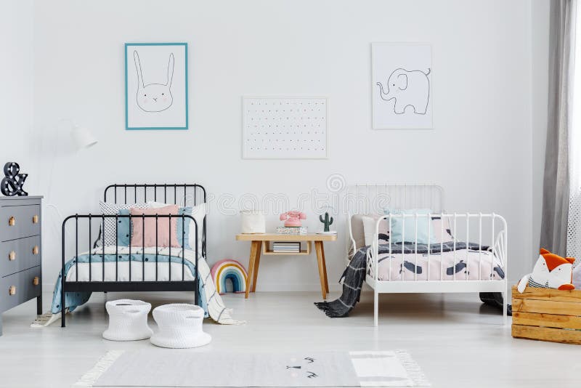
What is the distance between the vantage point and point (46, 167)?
16.0 feet

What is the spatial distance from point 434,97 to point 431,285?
6.43 ft

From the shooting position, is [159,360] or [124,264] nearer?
[159,360]

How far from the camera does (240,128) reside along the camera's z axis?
4.90 meters

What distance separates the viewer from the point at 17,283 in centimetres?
365

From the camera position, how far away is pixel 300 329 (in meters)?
3.48

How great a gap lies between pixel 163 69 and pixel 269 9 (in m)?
1.05

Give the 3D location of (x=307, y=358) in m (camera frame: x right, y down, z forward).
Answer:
(0.09, 0.82, 2.84)

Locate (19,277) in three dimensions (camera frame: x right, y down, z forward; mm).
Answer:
(-1749, 536, 3674)

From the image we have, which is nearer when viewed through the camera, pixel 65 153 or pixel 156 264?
pixel 156 264

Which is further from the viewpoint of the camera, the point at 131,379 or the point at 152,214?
the point at 152,214

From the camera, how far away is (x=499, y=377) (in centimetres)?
256

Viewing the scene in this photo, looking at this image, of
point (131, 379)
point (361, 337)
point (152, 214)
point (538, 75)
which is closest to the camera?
point (131, 379)

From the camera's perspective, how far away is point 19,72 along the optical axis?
467cm

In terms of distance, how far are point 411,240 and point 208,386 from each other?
220 cm

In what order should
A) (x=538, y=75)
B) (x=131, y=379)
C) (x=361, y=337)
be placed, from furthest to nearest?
(x=538, y=75) → (x=361, y=337) → (x=131, y=379)

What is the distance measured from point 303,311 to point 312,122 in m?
1.68

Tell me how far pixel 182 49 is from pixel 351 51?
1.44m

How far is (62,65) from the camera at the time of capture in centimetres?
488

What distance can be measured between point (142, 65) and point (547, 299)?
3.59m

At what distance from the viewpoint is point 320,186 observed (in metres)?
4.91

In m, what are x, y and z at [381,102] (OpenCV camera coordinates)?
(0.78, -0.78, 4.89)

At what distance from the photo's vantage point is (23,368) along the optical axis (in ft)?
8.91
